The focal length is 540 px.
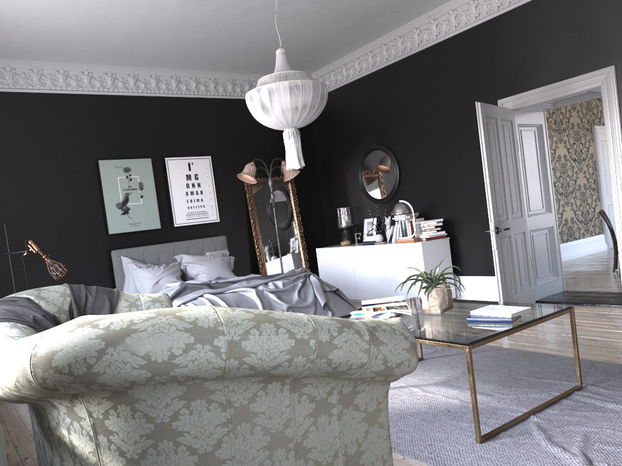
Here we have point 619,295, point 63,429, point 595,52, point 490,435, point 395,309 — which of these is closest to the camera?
point 63,429

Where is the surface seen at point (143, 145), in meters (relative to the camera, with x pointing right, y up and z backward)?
(-2.49, 1.46, -7.99)

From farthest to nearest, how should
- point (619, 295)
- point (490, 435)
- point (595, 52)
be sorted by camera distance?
1. point (619, 295)
2. point (595, 52)
3. point (490, 435)

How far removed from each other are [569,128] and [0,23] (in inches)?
376

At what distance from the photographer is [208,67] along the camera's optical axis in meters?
8.32

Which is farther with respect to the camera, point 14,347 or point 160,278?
point 160,278

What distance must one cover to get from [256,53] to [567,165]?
6339mm

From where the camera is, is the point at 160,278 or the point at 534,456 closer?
the point at 534,456

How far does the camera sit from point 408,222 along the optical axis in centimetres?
771

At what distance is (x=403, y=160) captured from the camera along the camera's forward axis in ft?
26.5

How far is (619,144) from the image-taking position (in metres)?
5.55

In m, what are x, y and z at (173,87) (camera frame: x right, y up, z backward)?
(-2.11, 2.40, -8.25)

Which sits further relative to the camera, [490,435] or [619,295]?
[619,295]

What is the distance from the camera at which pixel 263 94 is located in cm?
479

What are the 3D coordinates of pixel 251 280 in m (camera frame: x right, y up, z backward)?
(-0.71, -0.44, -6.42)

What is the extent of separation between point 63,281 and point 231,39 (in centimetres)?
398

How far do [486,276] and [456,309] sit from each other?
3410 millimetres

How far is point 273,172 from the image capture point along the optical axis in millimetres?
9278

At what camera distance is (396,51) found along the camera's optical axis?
7863mm

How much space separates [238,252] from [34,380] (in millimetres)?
7267

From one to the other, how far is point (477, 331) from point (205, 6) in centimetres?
484

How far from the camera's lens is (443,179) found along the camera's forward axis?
7.51 m

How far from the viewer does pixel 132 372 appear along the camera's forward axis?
1.48 m
